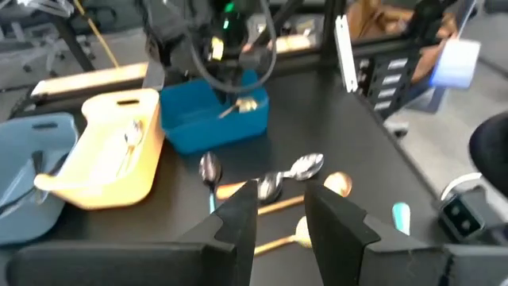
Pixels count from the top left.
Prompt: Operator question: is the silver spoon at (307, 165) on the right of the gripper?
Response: Yes

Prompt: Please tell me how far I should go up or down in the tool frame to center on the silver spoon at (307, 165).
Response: Go 10.9cm down.

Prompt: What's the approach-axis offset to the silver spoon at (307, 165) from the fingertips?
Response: 26.8cm more.

